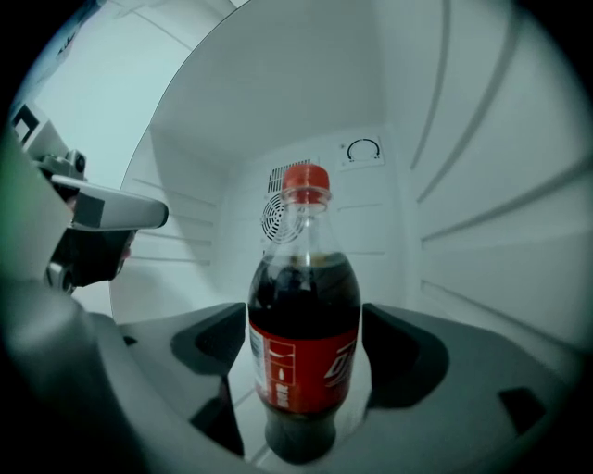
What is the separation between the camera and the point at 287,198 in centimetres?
7.3

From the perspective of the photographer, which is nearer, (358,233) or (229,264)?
(358,233)

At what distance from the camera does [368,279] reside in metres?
0.15

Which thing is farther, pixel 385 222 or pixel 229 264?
pixel 229 264

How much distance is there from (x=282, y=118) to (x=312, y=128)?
50 mm

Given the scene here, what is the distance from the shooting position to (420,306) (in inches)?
4.33

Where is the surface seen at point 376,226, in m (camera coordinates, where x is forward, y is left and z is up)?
(0.153, -0.091, 0.011)

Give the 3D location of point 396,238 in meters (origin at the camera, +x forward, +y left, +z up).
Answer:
(0.141, -0.110, -0.003)

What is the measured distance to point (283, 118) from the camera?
0.568 ft

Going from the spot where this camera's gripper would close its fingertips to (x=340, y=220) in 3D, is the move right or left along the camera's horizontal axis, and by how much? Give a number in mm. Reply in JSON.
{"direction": "right", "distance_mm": 60}

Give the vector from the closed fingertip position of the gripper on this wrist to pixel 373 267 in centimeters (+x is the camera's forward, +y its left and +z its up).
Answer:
(4.3, -9.4, 1.6)

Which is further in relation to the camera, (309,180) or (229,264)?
(229,264)

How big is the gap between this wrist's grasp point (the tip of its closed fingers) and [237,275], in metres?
0.18

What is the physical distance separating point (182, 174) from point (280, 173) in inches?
7.55

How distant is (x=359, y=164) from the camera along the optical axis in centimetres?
17.1

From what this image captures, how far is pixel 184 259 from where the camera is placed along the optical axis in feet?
0.72

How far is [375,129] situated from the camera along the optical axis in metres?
0.16

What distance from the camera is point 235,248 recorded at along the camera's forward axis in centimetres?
25.7

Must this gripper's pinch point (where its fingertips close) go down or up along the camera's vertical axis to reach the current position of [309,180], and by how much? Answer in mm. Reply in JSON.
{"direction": "up", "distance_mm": 81}

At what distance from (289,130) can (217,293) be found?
0.35 metres

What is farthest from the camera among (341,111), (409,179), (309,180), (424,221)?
(341,111)

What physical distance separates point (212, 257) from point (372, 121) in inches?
14.95

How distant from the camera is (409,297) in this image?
12.4cm

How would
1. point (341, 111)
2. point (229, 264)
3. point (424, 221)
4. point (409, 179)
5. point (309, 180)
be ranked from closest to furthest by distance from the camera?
1. point (309, 180)
2. point (424, 221)
3. point (409, 179)
4. point (341, 111)
5. point (229, 264)

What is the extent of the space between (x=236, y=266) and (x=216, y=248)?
0.07 m

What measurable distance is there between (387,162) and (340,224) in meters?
0.10

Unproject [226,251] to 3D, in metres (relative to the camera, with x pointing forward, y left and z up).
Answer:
(0.268, 0.150, -0.033)
